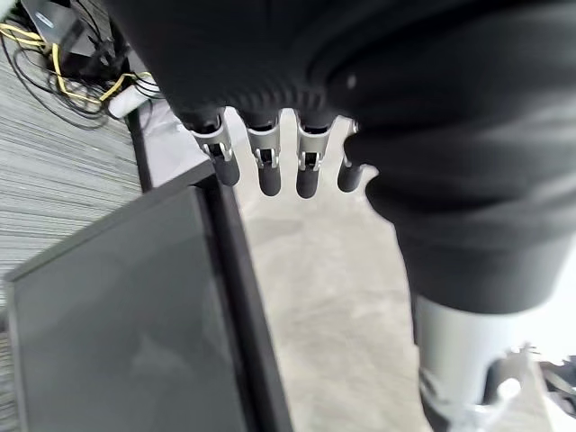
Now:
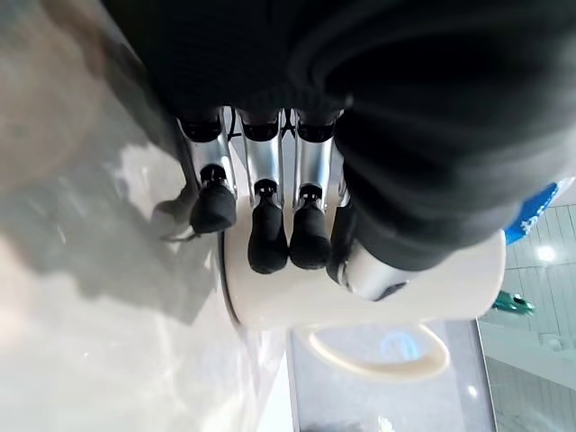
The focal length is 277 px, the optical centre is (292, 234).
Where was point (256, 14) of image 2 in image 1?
on the gripper
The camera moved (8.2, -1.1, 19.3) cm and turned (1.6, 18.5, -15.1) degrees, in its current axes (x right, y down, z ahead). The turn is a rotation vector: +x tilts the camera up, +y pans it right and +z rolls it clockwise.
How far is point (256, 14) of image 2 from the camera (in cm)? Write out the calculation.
In image 1: it moves with the camera, so can't triangulate
Estimated depth: about 4.9 cm
